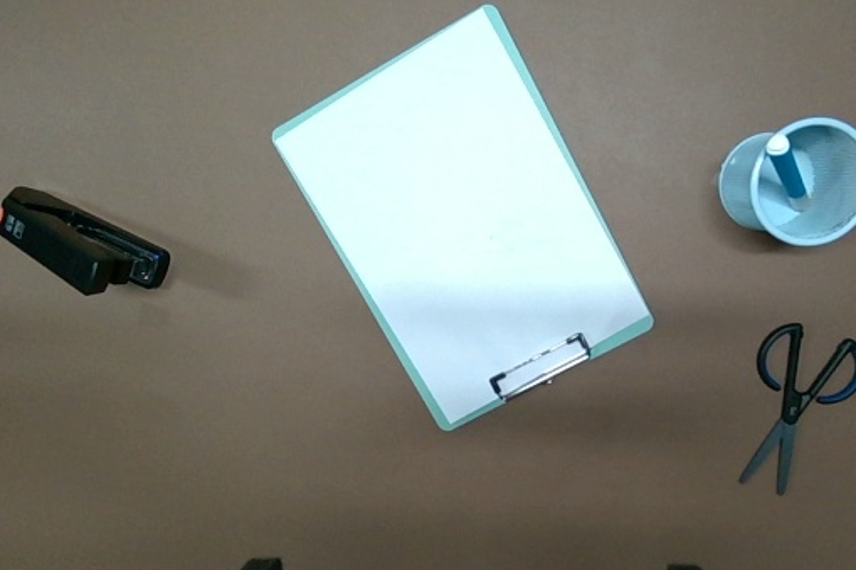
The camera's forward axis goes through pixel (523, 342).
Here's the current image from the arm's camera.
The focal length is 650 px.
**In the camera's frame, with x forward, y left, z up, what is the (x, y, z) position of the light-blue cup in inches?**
[20.0, -9.4, 5.8]

